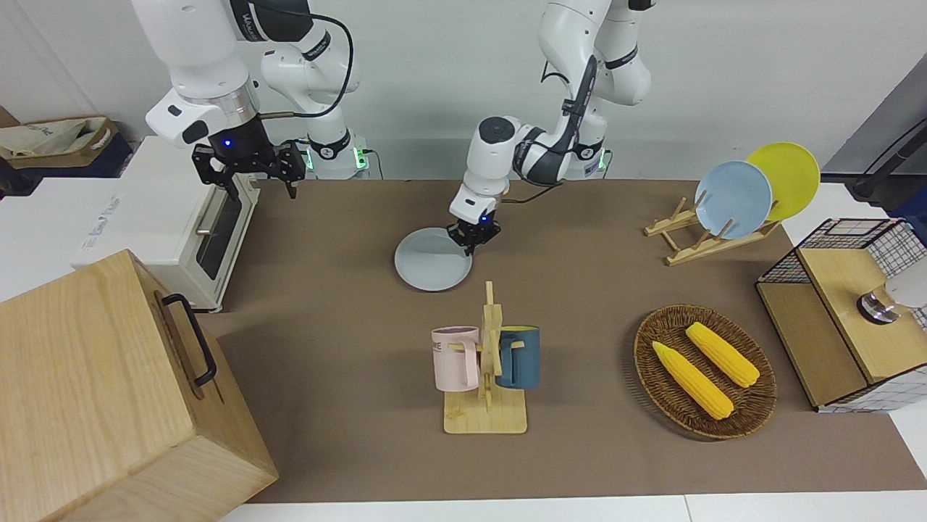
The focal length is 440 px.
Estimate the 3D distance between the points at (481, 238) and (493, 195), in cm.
17.5
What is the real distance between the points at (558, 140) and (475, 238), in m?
0.296
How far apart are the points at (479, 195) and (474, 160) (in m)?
0.078
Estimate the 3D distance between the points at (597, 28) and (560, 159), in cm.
24.7
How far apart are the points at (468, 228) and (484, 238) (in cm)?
6.3
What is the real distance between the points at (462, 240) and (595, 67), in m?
0.457
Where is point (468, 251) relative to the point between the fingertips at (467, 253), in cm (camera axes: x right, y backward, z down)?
0.2, 2.5, -0.5
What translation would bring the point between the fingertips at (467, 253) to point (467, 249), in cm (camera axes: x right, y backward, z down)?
0.0, 2.6, -1.0
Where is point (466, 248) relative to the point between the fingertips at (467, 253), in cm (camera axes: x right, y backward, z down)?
-0.4, 2.7, -1.2
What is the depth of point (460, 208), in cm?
89.5
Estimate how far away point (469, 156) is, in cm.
86.2
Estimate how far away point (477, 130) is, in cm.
83.2
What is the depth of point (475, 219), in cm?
88.9
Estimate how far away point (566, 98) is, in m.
0.853
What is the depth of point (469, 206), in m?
0.895
